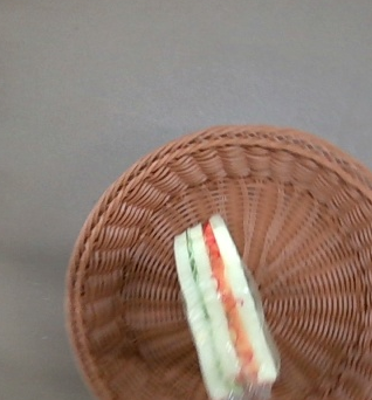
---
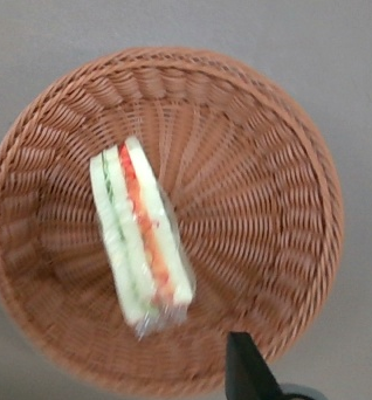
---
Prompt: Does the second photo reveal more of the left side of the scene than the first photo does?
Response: No

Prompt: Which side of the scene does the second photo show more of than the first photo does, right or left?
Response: Right

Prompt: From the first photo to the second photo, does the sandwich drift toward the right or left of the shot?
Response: Left

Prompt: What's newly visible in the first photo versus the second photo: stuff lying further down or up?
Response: Up

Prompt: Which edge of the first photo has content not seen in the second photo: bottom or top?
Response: Top

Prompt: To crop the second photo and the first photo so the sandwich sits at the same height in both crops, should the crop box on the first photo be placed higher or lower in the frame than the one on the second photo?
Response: Lower

